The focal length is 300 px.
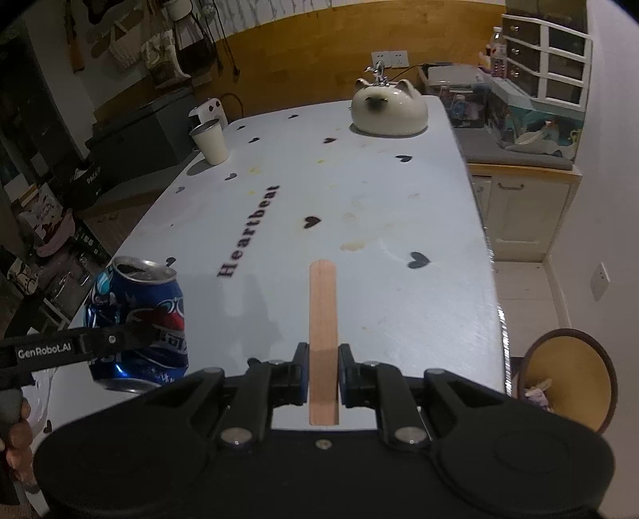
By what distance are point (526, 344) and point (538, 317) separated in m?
0.147

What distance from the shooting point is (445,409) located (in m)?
0.067

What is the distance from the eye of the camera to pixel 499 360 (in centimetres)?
24.5

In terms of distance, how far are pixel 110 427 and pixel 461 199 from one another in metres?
0.461

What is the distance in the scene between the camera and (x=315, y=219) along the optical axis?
1.455 feet

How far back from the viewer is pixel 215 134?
2.061 feet

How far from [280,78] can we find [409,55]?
66.9 centimetres

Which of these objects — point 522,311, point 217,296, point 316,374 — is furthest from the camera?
point 522,311

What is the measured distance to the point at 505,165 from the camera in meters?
0.838

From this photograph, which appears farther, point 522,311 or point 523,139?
point 522,311

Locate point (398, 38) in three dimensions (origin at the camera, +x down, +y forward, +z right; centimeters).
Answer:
(-110.2, 102.0, 33.7)

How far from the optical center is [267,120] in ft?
2.734

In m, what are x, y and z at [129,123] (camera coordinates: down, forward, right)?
(-0.830, 1.193, -1.065)

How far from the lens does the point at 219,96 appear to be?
1.399 m

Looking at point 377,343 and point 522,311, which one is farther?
point 522,311

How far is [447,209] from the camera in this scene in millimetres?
397

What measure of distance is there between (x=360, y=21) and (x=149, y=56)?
1.199 meters

